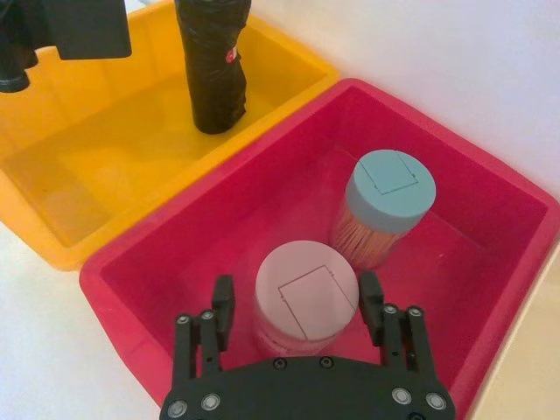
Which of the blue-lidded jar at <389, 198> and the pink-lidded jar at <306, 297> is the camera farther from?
The blue-lidded jar.
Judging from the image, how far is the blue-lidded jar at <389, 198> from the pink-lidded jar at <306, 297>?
Approx. 76 millimetres.
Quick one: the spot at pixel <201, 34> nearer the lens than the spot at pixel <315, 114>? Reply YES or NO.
YES.
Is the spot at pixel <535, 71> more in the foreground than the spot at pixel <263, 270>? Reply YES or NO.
NO.
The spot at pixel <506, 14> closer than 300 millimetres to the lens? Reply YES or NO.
YES.
